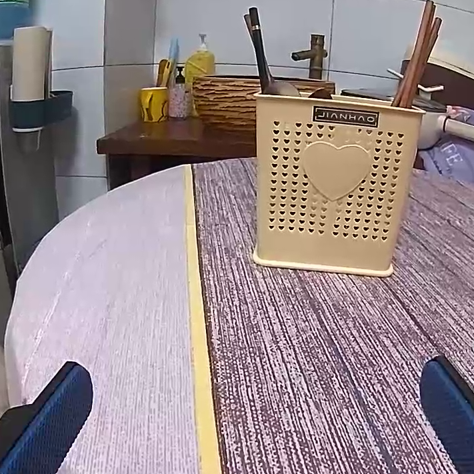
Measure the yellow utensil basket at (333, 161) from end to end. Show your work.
Real size ~ 13.0 cm
Endpoints: (258, 177), (408, 190)
Apparent size = sqrt((408 - 258)**2 + (190 - 177)**2) = 151 px
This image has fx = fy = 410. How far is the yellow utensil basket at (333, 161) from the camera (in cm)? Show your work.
Distance from the camera = focal length * real size / apparent size = 410 * 13.0 / 151 = 35.3 cm
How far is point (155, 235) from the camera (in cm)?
42.7
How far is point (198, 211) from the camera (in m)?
0.493
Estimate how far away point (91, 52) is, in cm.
90.5
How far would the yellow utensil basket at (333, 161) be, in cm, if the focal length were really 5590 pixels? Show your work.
Distance from the camera = focal length * real size / apparent size = 5590 * 13.0 / 151 = 481.3 cm
